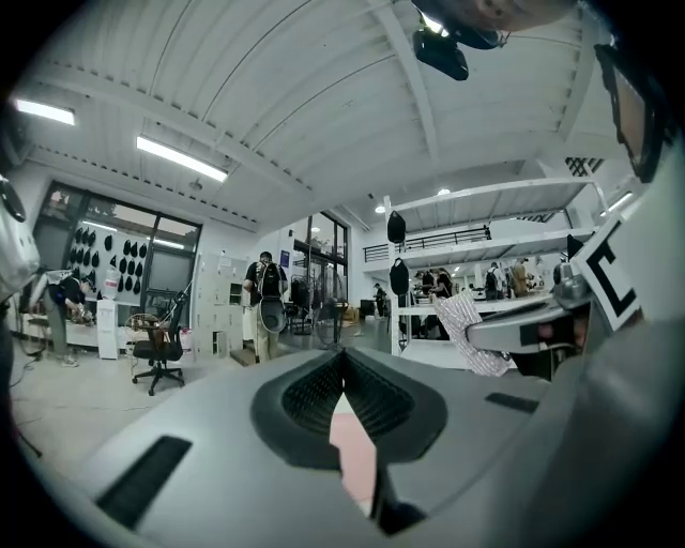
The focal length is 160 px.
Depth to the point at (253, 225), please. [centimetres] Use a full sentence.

The point at (253, 225) sits 343 centimeters from the camera.

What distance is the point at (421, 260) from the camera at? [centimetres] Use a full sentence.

In camera coordinates, the point at (421, 260) has a depth of 129 centimeters.

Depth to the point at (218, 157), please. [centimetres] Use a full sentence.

The distance between the camera and the point at (218, 157) comes out to 158 centimeters.

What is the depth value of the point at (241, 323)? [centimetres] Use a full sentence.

The camera is separated from the point at (241, 323) by 275 centimeters.

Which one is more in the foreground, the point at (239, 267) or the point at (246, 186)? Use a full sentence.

The point at (239, 267) and the point at (246, 186) differ in depth, and the closer of them is the point at (246, 186).

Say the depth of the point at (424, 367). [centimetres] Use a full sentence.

The distance between the camera and the point at (424, 367) comes out to 7 centimeters.

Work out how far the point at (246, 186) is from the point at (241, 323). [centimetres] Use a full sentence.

The Euclidean distance from the point at (246, 186) to the point at (241, 323) measures 251 centimeters.

